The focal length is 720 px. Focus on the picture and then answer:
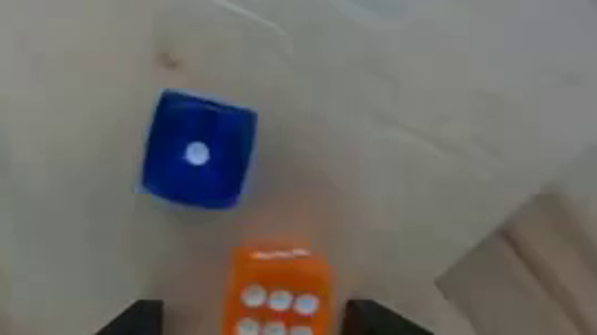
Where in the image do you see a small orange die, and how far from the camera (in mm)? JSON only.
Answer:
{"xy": [278, 300], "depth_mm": 96}

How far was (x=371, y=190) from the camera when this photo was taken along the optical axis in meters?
0.11

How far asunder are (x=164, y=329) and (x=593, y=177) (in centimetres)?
6.8

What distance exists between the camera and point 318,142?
4.22 inches

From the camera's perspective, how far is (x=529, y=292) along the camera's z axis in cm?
11.4

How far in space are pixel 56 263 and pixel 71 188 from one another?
1.2 centimetres

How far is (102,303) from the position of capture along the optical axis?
10.6 centimetres

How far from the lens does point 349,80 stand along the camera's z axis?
0.349 feet

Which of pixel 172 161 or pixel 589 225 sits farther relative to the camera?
pixel 589 225

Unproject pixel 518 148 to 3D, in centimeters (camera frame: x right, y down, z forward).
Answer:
(3.1, -0.3, 11.1)

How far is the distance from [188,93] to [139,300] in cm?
3.2

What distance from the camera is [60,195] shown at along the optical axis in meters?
0.10

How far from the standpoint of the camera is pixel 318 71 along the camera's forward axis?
0.11m

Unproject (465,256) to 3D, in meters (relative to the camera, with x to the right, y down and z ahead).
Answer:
(0.025, 0.014, 0.112)

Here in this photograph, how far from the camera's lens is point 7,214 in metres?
0.10

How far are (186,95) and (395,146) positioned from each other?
3.2 cm
